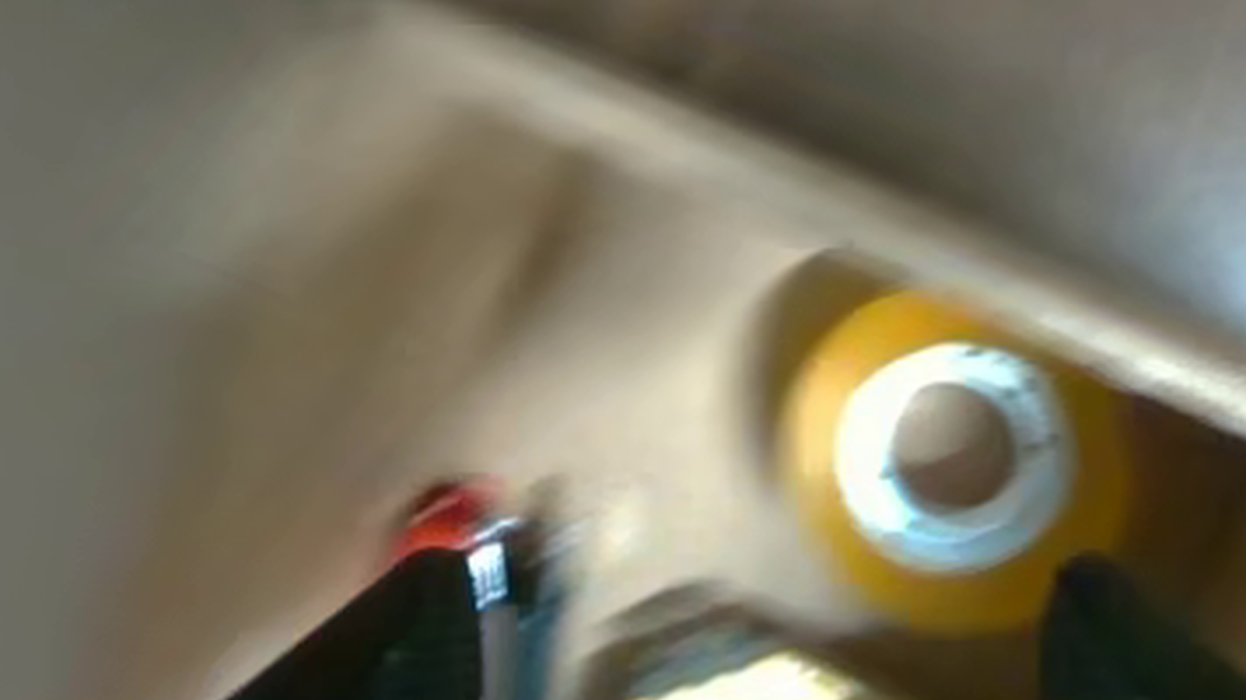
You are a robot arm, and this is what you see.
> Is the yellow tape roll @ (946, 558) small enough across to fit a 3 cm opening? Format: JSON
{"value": false}
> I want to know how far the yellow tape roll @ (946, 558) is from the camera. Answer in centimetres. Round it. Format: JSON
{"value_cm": 20}
